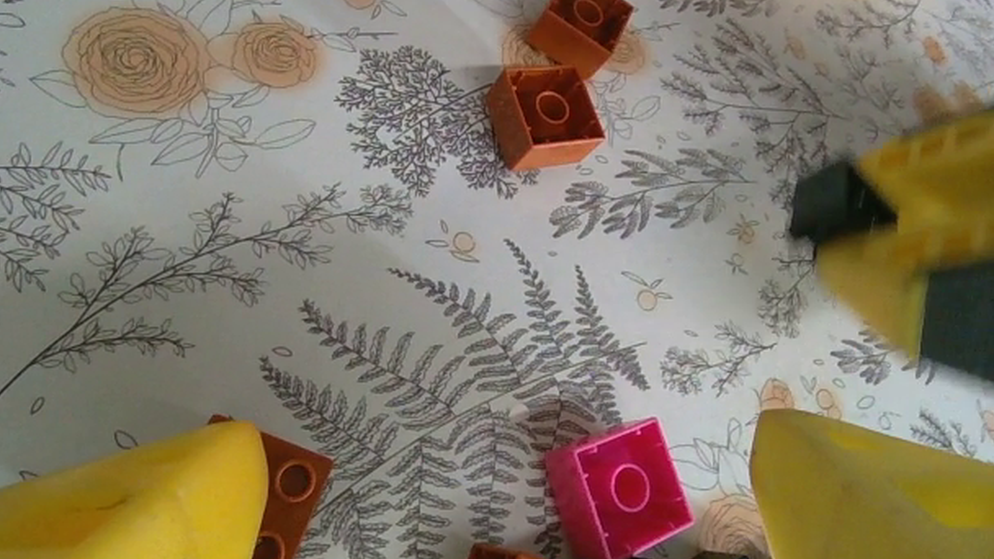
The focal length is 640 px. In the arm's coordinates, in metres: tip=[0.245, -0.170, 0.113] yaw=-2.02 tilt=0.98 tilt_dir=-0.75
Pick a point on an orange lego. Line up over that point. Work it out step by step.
Orange lego: at (286, 510)
Going straight down, the gripper lands at: (365, 488)
Error right in the picture ≈ -0.022 m
Error up in the picture ≈ -0.006 m
Picture right, in the arm's axes = (cos(yaw), sin(yaw)) = (cos(-2.02), sin(-2.02)) = (-0.434, -0.901)
Picture up, in the arm's axes = (-sin(yaw), cos(yaw)) = (0.901, -0.434)
Move = error right · picture right + error up · picture up = -0.022 · (-0.434, -0.901) + (-0.006) · (0.901, -0.434) = (0.004, 0.022) m
Target = tip + move = (0.245, -0.170) + (0.004, 0.022) = (0.249, -0.148) m
Length of the move = √(0.004² + 0.022²) = 0.022 m
Lined up to begin with (within 0.02 m)? 0.022 ≥ 0.02, so no
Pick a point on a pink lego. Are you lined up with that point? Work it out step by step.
Pink lego: at (622, 489)
Going straight down, the gripper lands at: (365, 488)
Error right in the picture ≈ 0.071 m
Error up in the picture ≈ 0.000 m
Picture right, in the arm's axes = (cos(yaw), sin(yaw)) = (cos(-2.02), sin(-2.02)) = (-0.434, -0.901)
Picture up, in the arm's axes = (-sin(yaw), cos(yaw)) = (0.901, -0.434)
Move = error right · picture right + error up · picture up = 0.071 · (-0.434, -0.901) + 0.000 · (0.901, -0.434) = (-0.031, -0.064) m
Target = tip + move = (0.245, -0.170) + (-0.031, -0.064) = (0.214, -0.234) m
Length of the move = √((-0.031)² + (-0.064)²) = 0.071 m
Lined up (within 0.02 m)? 0.071 ≥ 0.02, so no
